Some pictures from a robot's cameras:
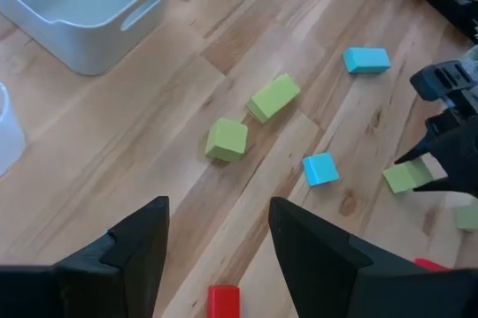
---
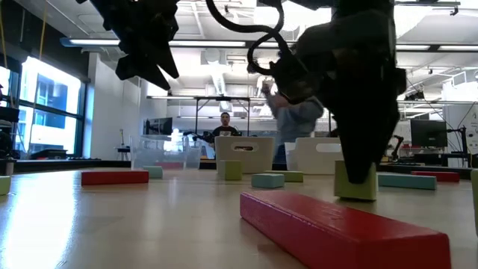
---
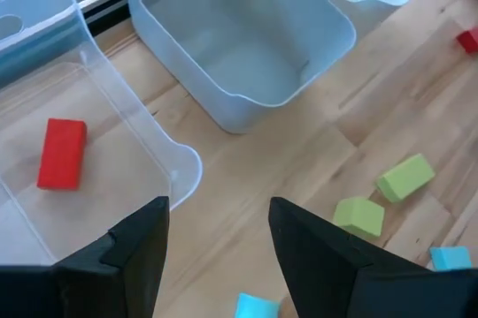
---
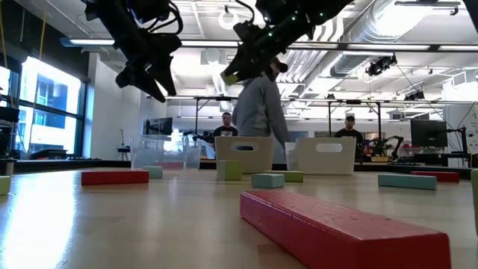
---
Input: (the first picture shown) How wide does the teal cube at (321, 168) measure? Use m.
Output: 0.034 meters
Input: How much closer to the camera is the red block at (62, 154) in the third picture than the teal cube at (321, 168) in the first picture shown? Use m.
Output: 0.064 meters
